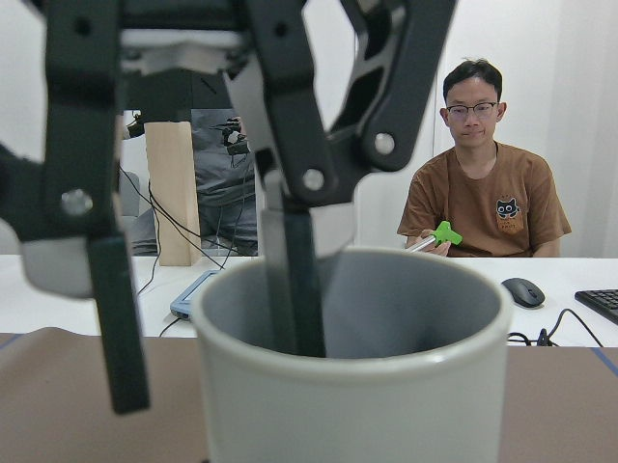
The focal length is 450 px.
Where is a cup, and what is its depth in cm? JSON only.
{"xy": [407, 388], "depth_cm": 9.2}
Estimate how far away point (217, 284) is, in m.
0.138
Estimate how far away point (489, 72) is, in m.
1.398
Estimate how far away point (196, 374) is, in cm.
54.4
